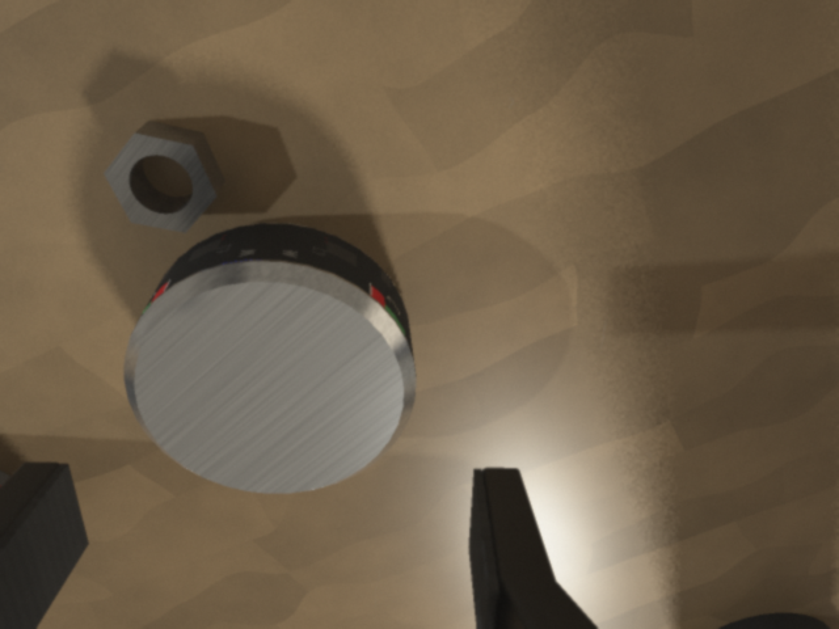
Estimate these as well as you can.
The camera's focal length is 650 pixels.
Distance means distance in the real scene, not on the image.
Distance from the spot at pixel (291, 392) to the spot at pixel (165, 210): 6.3 cm
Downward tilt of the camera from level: 59 degrees
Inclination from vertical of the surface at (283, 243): 0 degrees
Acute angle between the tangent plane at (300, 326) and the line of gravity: 90 degrees
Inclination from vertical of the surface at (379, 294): 0 degrees
